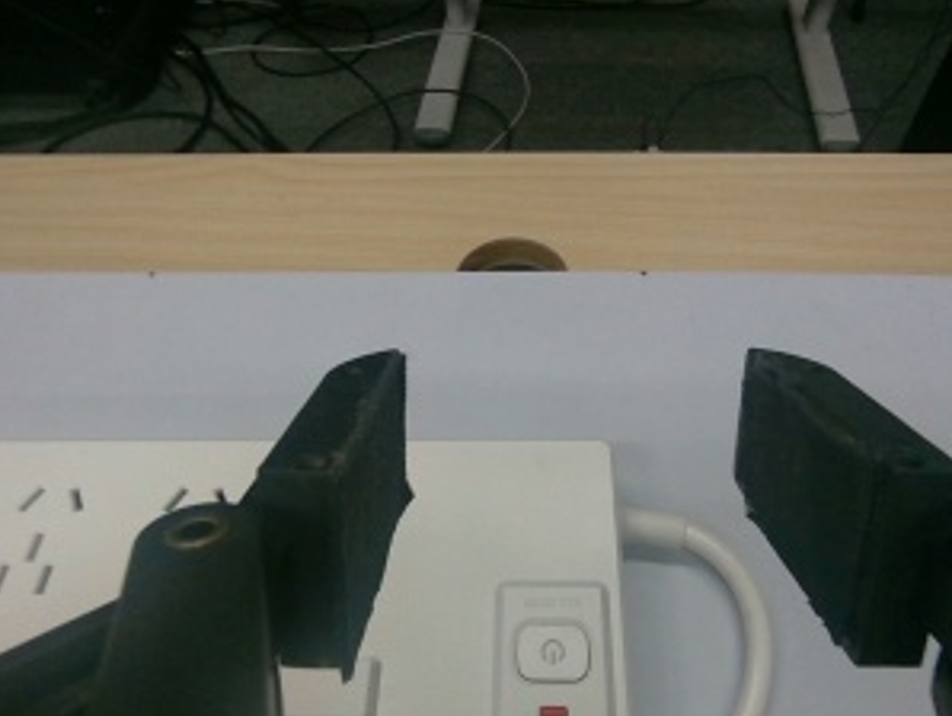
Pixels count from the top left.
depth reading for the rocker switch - 17 centimetres
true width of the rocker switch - 2 centimetres
